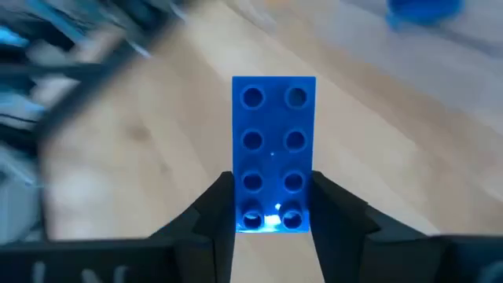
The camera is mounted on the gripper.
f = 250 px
* **the blue studded plastic brick near (x=273, y=99) physical width:** 30 millimeters
* **the blue studded plastic brick near (x=273, y=99) real-world length:** 60 millimeters
* **camera range to the blue studded plastic brick near (x=273, y=99):** 95 millimeters
